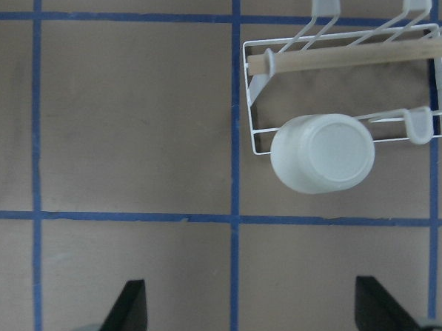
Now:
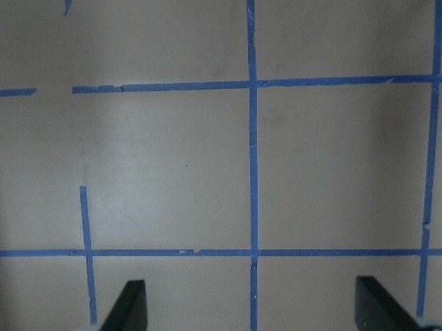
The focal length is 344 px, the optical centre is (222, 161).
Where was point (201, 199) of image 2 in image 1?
out of view
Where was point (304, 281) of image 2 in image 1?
out of view
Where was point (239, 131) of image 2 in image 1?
[20, 266]
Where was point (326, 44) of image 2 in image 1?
[117, 176]
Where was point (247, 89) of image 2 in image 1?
[31, 221]
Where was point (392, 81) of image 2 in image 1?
[187, 219]
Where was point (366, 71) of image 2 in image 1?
[159, 208]
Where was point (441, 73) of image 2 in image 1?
[240, 214]
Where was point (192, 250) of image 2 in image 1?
out of view
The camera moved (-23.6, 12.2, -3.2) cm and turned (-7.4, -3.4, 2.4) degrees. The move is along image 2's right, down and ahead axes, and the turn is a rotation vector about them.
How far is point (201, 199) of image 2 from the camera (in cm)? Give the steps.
Match in image 1: out of view, so can't triangulate
Estimated depth ≈ 49.0 cm
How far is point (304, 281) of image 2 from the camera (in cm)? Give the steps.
Match in image 1: out of view, so can't triangulate
Estimated depth ≈ 50.0 cm
